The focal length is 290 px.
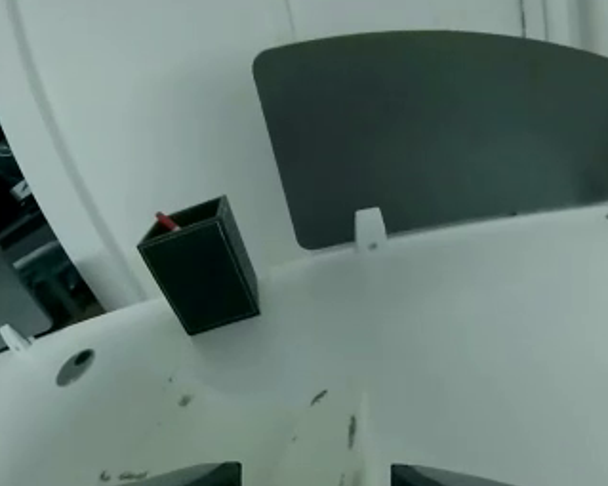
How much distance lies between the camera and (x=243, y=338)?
28.4 centimetres

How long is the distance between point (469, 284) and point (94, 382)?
0.444 m

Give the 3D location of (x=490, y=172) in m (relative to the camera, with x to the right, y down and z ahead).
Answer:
(0.247, -0.105, 0.352)

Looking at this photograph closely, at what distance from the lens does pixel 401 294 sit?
29.1 centimetres

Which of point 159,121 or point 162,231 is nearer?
point 162,231

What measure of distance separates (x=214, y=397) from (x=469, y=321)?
0.244 meters

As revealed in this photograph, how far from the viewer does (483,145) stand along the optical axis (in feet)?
1.104

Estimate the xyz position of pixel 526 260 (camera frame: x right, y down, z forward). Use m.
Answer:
(0.266, 0.008, 0.294)

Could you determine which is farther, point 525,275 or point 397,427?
point 525,275

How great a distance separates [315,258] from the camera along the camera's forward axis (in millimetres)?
394

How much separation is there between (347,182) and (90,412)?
1.280 feet

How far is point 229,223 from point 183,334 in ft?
0.465

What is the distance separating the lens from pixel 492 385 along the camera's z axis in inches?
6.75

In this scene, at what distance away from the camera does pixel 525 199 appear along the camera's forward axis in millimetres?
372

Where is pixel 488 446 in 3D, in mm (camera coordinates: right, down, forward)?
(121, 125, 133)

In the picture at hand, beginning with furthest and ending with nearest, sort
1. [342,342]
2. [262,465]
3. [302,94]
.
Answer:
[302,94] > [342,342] > [262,465]

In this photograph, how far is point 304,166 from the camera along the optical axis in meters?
0.338

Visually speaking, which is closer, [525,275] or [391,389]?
[391,389]

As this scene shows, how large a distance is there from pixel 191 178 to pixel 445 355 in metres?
0.523

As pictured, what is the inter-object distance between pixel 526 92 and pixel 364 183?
0.809 ft

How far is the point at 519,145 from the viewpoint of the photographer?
1.103 ft

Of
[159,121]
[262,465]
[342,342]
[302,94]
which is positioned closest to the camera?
[262,465]

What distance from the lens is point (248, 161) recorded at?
0.562m
